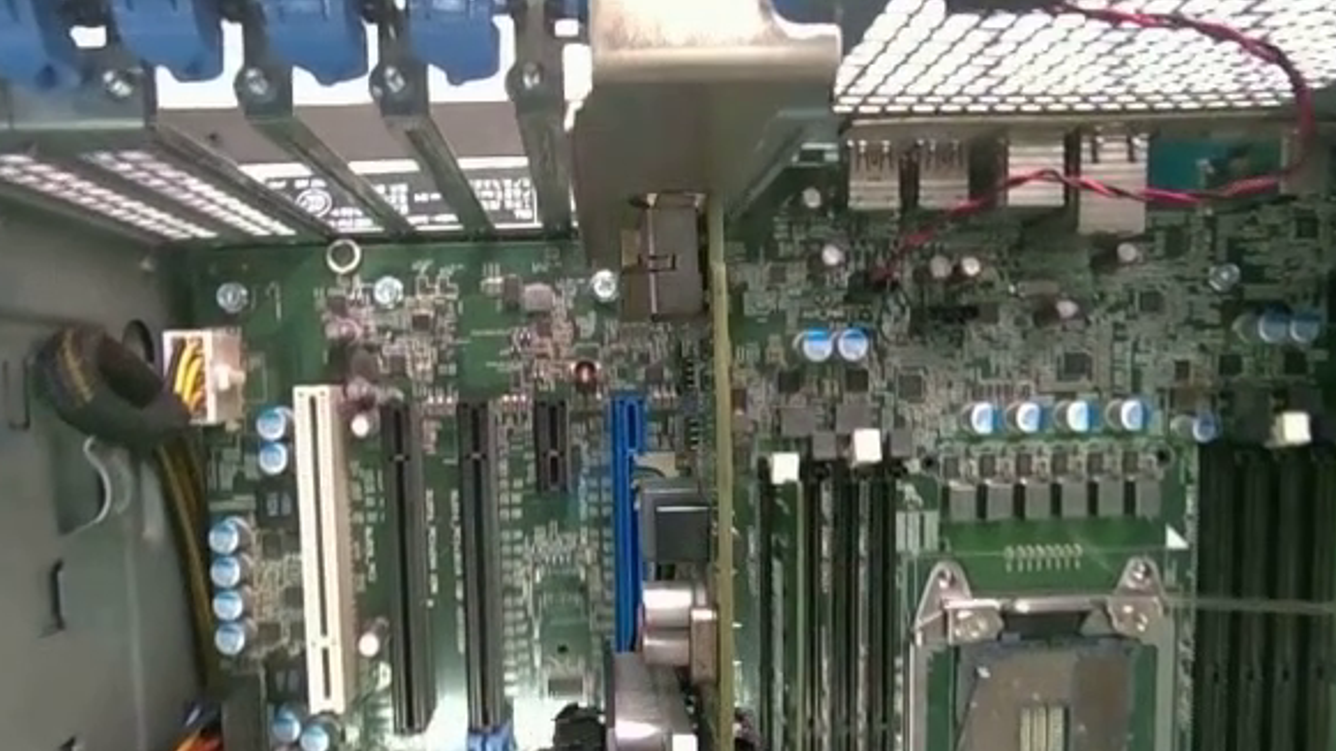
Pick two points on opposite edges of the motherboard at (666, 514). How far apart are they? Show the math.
Actual span ≈ 28.7 cm
Edge pixels: (211, 492), (1244, 542)
Span in pixels = sqrt((1244 - 211)^2 + (542 - 492)^2) = 1034 px
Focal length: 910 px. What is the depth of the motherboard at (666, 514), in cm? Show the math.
Distance = focal length * actual span / span in pixels = 910 * 28.7 / 1034 = 25.3 cm
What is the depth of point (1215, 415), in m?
0.25
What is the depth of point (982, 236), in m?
0.24
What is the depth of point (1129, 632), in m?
0.25
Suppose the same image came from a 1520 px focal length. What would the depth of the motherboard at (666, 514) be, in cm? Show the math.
Distance = focal length * actual span / span in pixels = 1520 * 28.7 / 1034 = 42.2 cm
